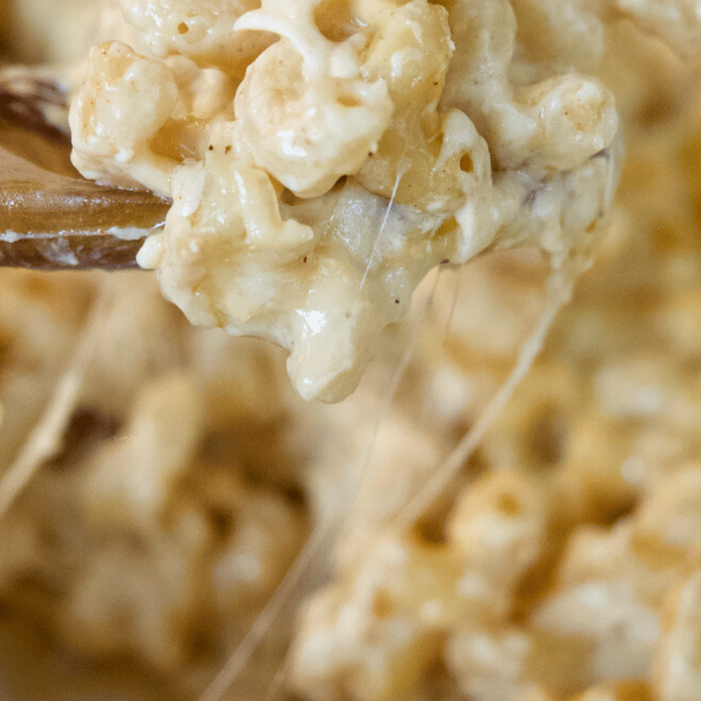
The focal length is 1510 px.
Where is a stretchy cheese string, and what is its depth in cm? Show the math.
Pixel: (499, 400)
Edges: (404, 529), (577, 272)
Apparent size = sqrt((577 - 404)^2 + (529 - 272)^2) = 310 px
Actual size: about 4.5 cm
Distance from the camera = focal length * actual size / apparent size = 1510 * 4.5 / 310 = 21.9 cm
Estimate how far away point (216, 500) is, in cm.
23.0
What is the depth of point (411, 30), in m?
0.15
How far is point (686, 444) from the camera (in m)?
0.21
